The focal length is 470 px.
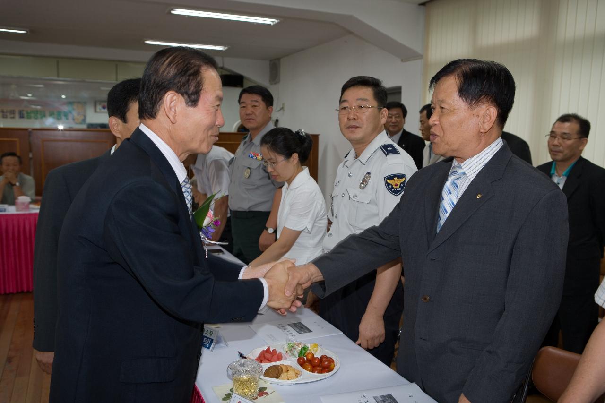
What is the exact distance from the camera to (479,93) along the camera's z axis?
140 centimetres

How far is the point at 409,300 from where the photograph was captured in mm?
1558

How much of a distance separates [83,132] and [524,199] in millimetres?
7961

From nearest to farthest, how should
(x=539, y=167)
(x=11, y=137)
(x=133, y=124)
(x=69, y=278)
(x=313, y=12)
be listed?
1. (x=69, y=278)
2. (x=133, y=124)
3. (x=539, y=167)
4. (x=313, y=12)
5. (x=11, y=137)

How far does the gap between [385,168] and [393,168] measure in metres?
0.04

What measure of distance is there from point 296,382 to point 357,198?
1029 millimetres

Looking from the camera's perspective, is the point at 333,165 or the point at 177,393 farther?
the point at 333,165

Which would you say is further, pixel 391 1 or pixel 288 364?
pixel 391 1

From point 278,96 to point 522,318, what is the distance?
9889 millimetres

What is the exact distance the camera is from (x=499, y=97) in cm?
141

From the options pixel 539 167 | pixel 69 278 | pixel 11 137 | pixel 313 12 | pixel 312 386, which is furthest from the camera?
pixel 11 137

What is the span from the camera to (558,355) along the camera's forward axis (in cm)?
162

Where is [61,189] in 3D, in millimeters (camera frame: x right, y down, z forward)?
(-873, -43, 1715)

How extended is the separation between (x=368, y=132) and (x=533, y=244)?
1.18m

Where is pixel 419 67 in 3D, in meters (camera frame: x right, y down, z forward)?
(1.58, -1.81, 6.38)

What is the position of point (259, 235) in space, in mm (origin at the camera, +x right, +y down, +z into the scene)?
(-346, 273, 3789)

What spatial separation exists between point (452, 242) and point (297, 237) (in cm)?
138

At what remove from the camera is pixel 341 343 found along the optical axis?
1.81m

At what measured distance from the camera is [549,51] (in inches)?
184

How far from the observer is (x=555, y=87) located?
466 cm

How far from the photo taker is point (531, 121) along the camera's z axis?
4.95 meters

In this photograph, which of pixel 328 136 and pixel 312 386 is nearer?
pixel 312 386

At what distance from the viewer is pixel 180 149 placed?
1.33 metres
